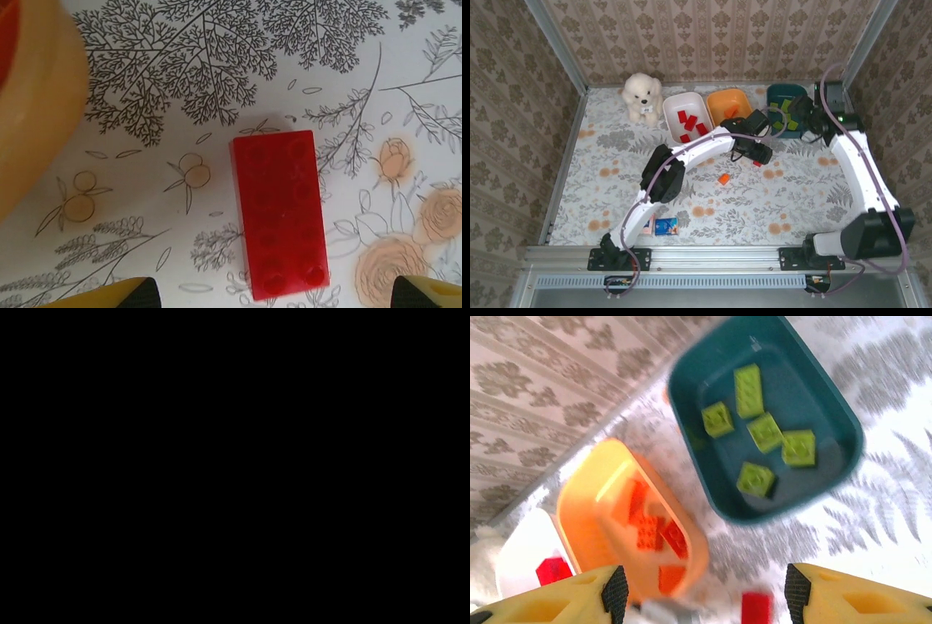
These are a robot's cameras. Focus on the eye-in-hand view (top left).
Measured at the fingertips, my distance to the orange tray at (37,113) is 8 cm.
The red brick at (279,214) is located 4 cm from the end effector's fingertips.
